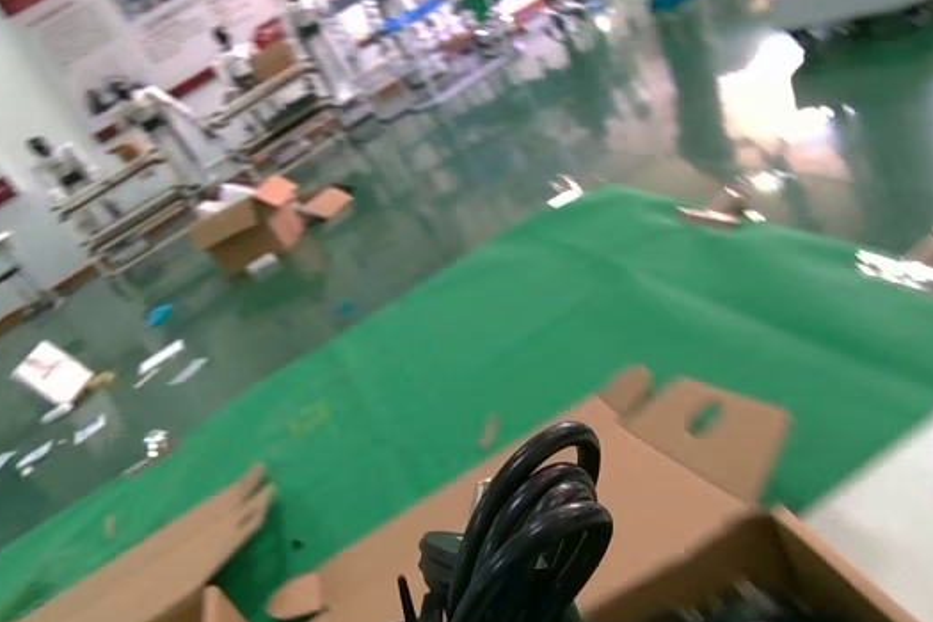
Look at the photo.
<question>Can I get the width of the box @ <262, 224> in meters?</question>
<answer>Approximately 0.33 m</answer>
<question>What is the longest measurement of the box @ <262, 224> in meters?</question>
<answer>Approximately 0.62 m</answer>
